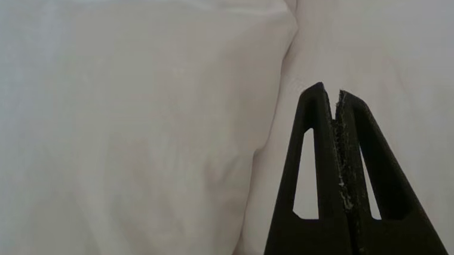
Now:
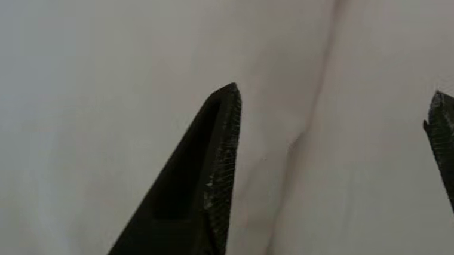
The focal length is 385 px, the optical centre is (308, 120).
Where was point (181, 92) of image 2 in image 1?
[184, 114]
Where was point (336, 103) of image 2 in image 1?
[285, 125]
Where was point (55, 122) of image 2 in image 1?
[101, 134]
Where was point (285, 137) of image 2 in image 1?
[251, 146]
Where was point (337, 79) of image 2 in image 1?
[285, 110]
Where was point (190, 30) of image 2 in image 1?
[191, 76]
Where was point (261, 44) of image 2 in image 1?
[235, 85]
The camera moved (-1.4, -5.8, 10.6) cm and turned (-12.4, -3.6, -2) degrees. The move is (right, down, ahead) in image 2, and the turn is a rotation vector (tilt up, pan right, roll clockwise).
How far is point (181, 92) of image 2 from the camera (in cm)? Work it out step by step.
Match in image 1: (184, 114)
Lens distortion: small
Corrected for the turn = (184, 114) rotated by (12.4, 3.6, 2) degrees = (209, 26)
Shift in y = 26 − 92 = -66 px
Pixels from centre = 26 − 120 = -94 px
Depth = (focal length × move down − pixels from centre × move ahead) / shift = (385 × (-5.8) − (-94) × 10.6) / (-66) = (-2233 − (-996.4)) / (-66) = -1236.6 / (-66) = 18.7 cm
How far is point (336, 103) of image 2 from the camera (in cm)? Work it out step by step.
Match in image 1: (285, 125)
Lens distortion: small
Corrected for the turn = (285, 125) rotated by (12.4, 3.6, 2) degrees = (310, 40)
Shift in y = 40 − 103 = -63 px
Pixels from centre = 40 − 120 = -80 px
Depth = (focal length × move down − pixels from centre × move ahead) / shift = (385 × (-5.8) − (-80) × 10.6) / (-63) = (-2233 − (-848)) / (-63) = -1385 / (-63) = 22.0 cm
